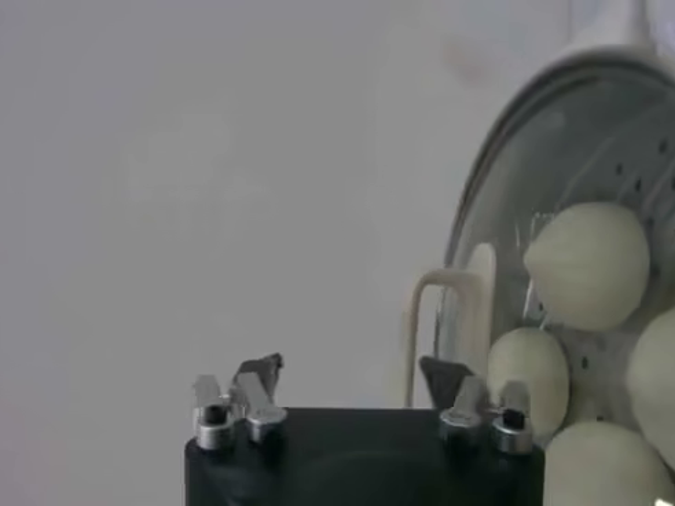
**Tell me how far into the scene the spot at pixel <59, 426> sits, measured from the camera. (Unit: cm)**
about 52.9 cm

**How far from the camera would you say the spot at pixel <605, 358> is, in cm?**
about 28.8 cm

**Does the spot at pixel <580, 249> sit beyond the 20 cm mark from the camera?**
yes

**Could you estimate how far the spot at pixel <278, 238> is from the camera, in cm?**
about 55.6 cm

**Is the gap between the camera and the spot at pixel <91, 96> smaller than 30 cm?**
no

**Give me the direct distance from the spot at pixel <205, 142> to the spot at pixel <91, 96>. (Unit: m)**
about 0.152 m

